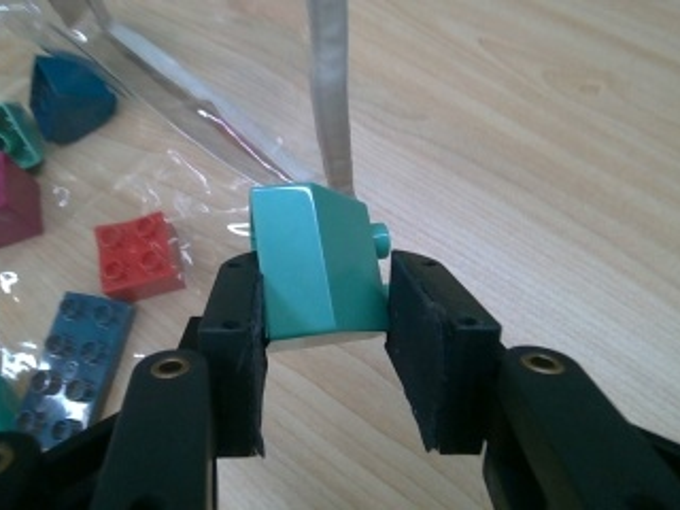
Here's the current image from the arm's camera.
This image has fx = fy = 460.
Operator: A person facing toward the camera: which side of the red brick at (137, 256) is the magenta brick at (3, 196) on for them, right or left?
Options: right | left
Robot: right
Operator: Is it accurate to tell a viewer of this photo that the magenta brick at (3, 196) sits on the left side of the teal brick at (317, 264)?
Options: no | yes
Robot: yes
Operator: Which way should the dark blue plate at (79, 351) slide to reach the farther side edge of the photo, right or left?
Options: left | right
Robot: right
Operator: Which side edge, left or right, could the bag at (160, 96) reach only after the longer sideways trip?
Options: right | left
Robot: right
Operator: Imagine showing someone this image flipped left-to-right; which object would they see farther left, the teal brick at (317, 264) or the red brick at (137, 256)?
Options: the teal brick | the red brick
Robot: the teal brick
